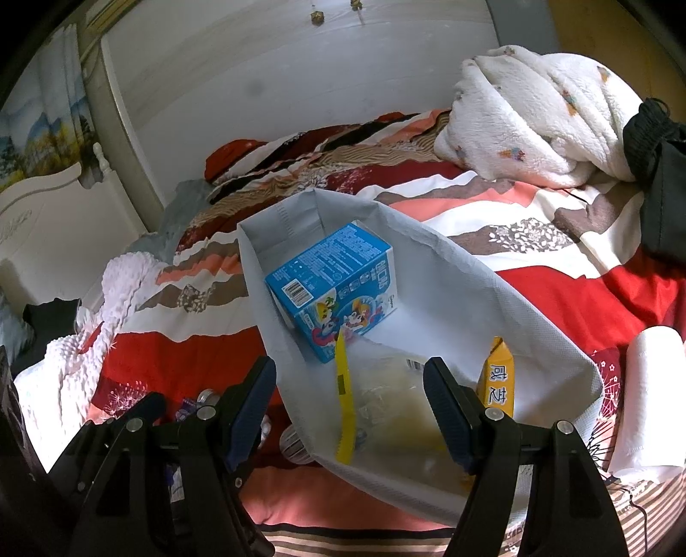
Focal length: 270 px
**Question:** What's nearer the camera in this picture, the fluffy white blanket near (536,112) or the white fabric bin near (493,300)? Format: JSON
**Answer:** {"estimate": "white fabric bin"}

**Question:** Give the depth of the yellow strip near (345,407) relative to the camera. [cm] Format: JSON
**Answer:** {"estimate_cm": 15.1}

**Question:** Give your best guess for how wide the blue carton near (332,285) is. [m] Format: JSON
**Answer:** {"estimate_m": 0.101}

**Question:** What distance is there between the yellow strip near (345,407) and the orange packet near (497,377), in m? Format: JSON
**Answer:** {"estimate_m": 0.093}

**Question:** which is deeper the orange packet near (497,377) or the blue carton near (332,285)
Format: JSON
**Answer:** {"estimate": "blue carton"}

